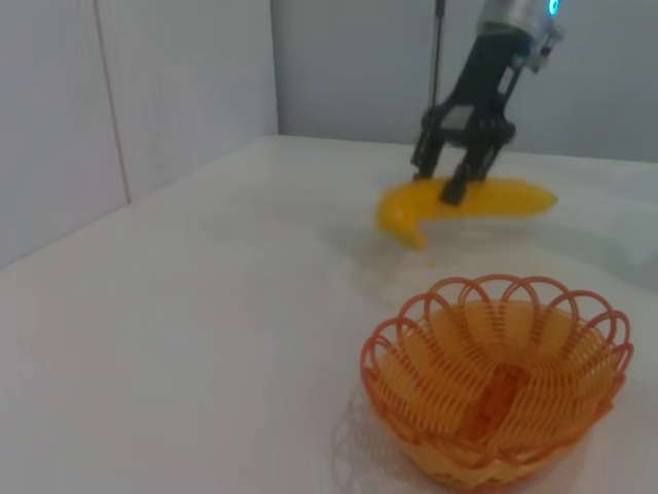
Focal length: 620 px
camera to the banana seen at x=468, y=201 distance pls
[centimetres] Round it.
53 centimetres.
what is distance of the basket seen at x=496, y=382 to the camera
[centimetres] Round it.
36 centimetres.
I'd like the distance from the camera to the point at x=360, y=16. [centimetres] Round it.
87 centimetres.
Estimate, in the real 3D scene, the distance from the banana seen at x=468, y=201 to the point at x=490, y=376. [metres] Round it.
0.20 metres.
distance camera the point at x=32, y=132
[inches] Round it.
22 inches.
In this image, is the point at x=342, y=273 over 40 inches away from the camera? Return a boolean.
False
